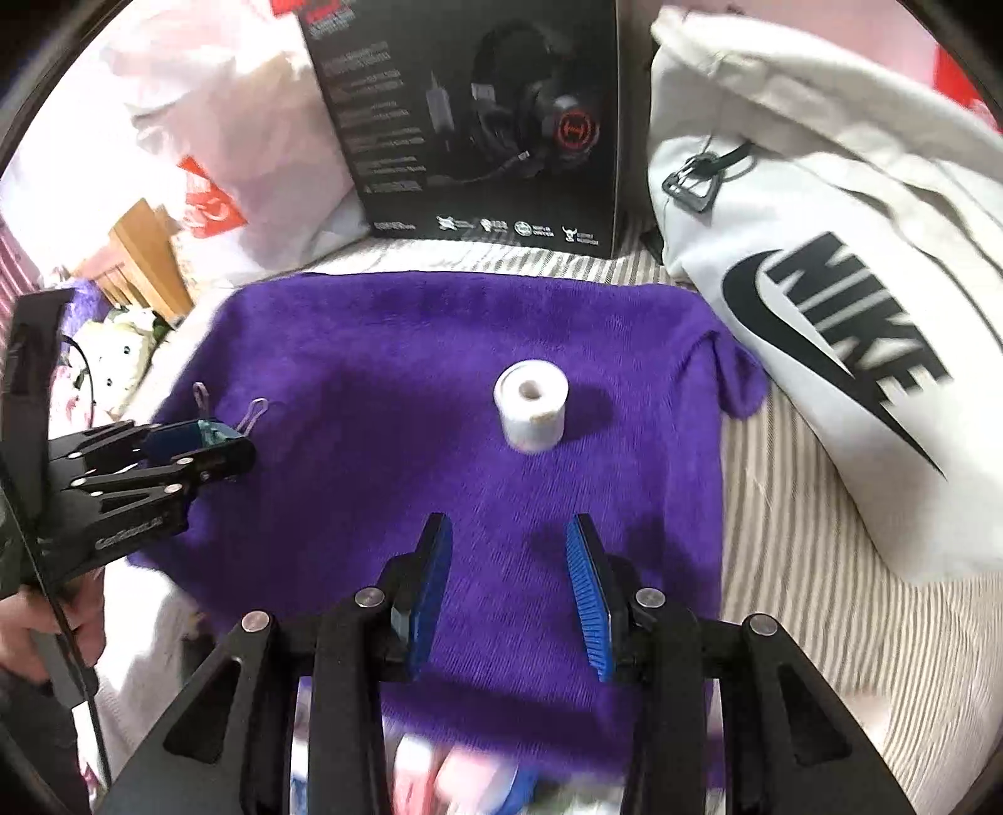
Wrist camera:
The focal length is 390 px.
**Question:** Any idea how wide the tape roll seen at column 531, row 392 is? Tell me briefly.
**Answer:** Width-wise, the tape roll seen at column 531, row 392 comes in at 1.1 in.

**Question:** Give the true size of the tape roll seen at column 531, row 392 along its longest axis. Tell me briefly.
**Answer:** Taking its longest dimension, the tape roll seen at column 531, row 392 measures about 1.6 in.

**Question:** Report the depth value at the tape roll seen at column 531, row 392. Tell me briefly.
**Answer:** The depth of the tape roll seen at column 531, row 392 is 6.5 in.

